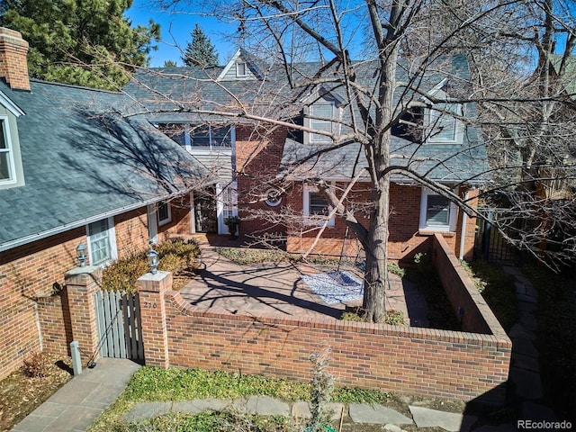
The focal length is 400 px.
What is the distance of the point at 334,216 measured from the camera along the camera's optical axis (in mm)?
13172

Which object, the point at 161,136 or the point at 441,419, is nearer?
the point at 441,419

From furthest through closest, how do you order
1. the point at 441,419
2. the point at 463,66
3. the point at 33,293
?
the point at 463,66 > the point at 33,293 > the point at 441,419

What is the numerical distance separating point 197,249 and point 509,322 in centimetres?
918

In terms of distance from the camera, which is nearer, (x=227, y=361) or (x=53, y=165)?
(x=227, y=361)

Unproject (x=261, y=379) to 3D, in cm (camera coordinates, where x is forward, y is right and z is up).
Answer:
(686, -46, -280)

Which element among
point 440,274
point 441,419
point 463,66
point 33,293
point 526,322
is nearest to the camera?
point 441,419

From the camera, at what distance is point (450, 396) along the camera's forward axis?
20.9 ft

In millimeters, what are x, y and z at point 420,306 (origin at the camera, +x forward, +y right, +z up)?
(10102, 3357, -2287)

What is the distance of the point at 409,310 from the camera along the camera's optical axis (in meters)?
9.82

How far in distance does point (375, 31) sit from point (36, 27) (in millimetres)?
21053

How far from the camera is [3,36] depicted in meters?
10.1

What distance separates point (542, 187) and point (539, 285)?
16.5ft

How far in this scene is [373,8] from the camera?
7.44 m

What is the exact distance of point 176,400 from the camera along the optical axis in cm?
633

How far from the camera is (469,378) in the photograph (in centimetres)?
624

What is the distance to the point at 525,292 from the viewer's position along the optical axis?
445 inches

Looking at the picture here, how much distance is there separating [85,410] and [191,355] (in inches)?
70.3

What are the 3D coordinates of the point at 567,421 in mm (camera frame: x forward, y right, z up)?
(5973, 4178, -3075)

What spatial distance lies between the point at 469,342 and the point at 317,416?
2.79 m

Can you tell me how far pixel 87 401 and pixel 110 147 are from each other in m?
8.20

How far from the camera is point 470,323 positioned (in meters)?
7.77

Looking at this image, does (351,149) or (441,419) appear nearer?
(441,419)
